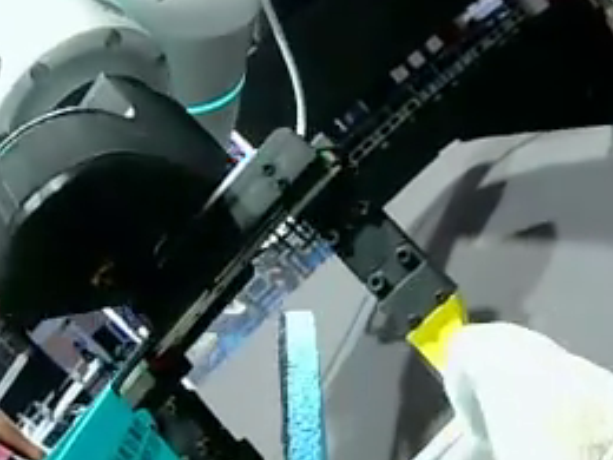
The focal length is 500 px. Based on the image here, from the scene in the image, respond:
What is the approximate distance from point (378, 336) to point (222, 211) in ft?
1.051

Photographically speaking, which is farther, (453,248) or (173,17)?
(453,248)

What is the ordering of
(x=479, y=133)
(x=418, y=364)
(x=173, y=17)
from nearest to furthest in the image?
(x=173, y=17)
(x=418, y=364)
(x=479, y=133)

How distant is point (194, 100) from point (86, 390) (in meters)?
5.675

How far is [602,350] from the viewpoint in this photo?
215 millimetres

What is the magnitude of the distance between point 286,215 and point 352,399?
273mm

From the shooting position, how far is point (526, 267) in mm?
343

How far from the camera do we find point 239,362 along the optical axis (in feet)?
2.657

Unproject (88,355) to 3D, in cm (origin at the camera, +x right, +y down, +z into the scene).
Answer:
(-266.7, 141.8, 551.4)

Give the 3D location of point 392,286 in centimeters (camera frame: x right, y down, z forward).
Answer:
(2.7, 1.7, 15.4)

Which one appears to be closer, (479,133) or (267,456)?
(267,456)

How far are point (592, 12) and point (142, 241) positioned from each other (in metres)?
2.826

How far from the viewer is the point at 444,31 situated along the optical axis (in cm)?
234.5

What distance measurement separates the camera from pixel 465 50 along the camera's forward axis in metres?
2.325

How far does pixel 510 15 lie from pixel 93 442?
2596 mm

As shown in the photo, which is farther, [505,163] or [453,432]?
[505,163]

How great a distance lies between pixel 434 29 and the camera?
7.690 ft

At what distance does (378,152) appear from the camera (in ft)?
7.829

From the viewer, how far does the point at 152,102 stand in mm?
186

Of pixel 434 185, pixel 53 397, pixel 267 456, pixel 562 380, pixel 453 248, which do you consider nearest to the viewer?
pixel 562 380

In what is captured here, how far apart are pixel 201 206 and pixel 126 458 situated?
43.6cm

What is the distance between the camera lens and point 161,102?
0.193 metres

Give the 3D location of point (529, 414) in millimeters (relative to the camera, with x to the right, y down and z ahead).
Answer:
(41, 33, 81)
